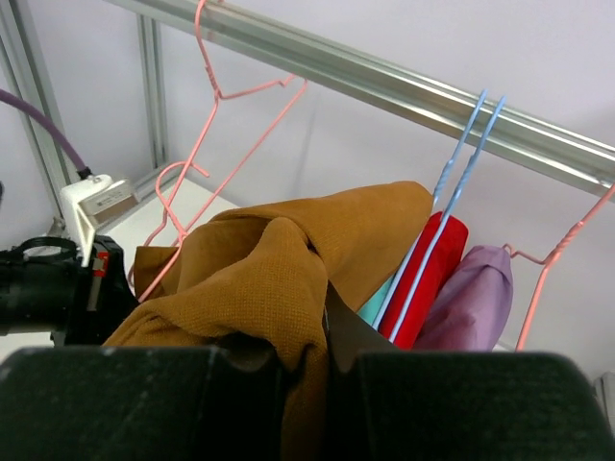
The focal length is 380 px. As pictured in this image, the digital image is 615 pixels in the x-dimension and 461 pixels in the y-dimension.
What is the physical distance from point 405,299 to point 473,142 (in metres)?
0.168

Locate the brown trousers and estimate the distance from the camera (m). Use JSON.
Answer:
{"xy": [280, 279], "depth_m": 0.087}

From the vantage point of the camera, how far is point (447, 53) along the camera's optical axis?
531 mm

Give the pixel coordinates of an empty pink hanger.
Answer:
(218, 93)

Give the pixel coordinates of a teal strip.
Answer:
(377,301)

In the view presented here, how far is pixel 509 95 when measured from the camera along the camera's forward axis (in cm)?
52.4

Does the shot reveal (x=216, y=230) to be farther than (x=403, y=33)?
No

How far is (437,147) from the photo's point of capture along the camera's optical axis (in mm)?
612

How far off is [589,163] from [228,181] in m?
0.738

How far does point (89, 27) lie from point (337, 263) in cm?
74.0

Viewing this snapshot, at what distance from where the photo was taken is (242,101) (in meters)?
0.745

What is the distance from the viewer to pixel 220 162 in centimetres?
86.8

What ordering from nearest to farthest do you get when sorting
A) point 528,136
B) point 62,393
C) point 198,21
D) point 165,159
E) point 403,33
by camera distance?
point 62,393, point 528,136, point 198,21, point 403,33, point 165,159

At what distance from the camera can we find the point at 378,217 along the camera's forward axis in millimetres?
158

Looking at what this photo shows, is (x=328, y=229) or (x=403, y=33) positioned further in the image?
(x=403, y=33)

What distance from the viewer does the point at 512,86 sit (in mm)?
517

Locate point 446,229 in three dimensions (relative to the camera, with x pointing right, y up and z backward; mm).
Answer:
(180, 0, -488)

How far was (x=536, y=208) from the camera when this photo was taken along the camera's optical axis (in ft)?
1.934

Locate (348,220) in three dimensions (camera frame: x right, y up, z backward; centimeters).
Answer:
(1.4, 0.3, -13.6)

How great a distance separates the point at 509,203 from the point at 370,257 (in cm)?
53.9
